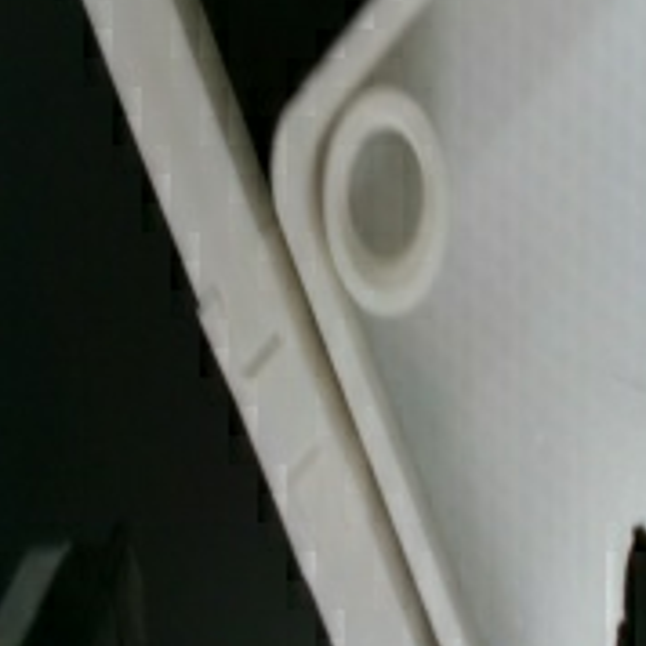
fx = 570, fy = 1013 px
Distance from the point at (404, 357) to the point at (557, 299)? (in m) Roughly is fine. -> About 0.05 m apart.
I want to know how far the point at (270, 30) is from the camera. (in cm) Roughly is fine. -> The camera is 18 cm from the point at (270, 30).
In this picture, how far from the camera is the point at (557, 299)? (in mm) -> Approximately 176 mm.
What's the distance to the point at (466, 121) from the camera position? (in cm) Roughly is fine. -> Maybe 17 cm.
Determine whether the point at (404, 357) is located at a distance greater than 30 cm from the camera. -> No.
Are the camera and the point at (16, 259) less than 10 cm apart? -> No.
